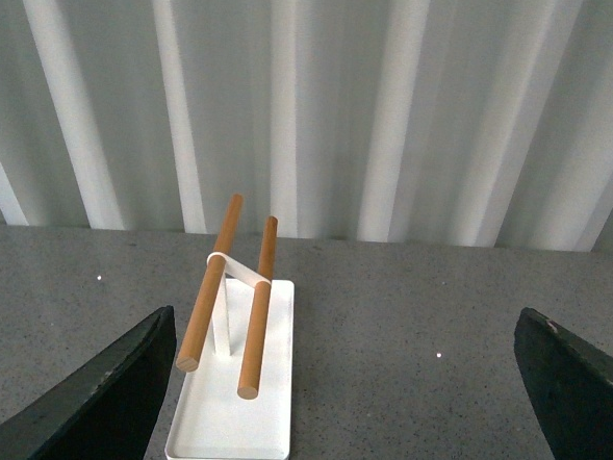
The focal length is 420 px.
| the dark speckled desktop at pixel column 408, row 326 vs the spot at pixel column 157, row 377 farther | the dark speckled desktop at pixel column 408, row 326 |
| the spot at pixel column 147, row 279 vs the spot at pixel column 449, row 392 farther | the spot at pixel column 147, row 279 |
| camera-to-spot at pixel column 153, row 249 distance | 626 millimetres |
